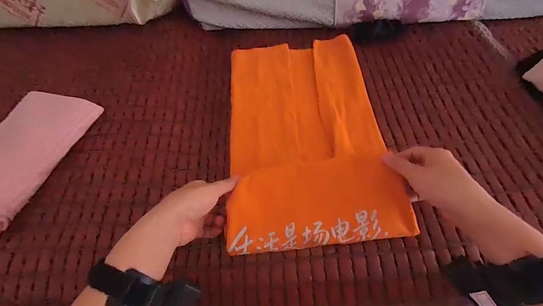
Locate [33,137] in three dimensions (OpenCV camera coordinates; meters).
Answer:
(-0.388, -0.025, 0.430)

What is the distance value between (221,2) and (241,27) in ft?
0.221

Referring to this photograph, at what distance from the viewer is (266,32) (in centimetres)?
62.2

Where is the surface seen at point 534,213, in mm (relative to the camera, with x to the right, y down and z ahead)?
(370, 84, 370)

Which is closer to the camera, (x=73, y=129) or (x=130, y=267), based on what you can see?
(x=130, y=267)

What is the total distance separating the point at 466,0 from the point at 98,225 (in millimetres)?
839

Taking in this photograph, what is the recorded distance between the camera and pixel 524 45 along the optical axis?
59.8 cm

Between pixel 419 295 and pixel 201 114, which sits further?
pixel 201 114

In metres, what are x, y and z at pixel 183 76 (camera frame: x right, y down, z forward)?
(-0.188, -0.163, 0.561)

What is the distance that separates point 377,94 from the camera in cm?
50.9

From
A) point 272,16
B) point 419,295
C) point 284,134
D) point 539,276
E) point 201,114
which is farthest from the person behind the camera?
point 272,16

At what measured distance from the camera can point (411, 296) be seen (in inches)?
13.37

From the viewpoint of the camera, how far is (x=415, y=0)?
1.891 ft

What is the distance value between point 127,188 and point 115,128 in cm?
12.5

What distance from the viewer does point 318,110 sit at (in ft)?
1.591

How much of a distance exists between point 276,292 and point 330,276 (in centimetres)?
7.7

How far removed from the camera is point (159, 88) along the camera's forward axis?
1.745 ft

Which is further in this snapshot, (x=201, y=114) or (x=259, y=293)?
(x=201, y=114)

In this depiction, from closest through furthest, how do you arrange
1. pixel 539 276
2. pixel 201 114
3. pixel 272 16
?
pixel 539 276
pixel 201 114
pixel 272 16

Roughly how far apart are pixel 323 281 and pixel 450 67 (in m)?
0.492

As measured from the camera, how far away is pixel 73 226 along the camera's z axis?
0.389m

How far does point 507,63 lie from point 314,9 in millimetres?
405

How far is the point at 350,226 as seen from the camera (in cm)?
34.5
